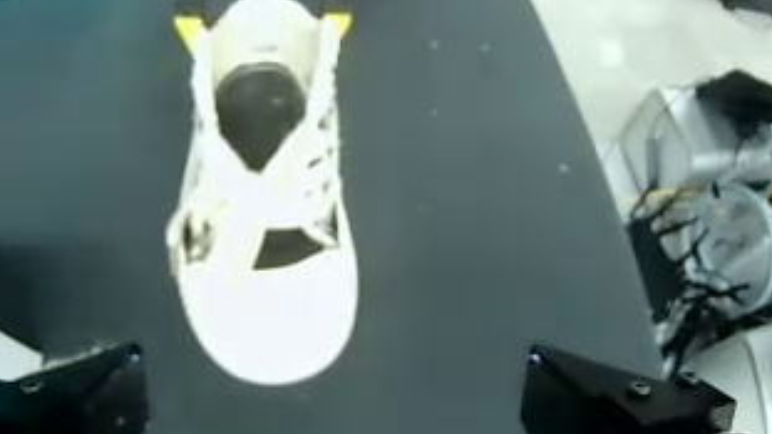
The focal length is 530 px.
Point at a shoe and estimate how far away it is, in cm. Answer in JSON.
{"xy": [259, 231], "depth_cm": 24.9}
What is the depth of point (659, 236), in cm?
99.3
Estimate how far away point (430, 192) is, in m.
0.34
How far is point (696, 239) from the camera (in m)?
0.93
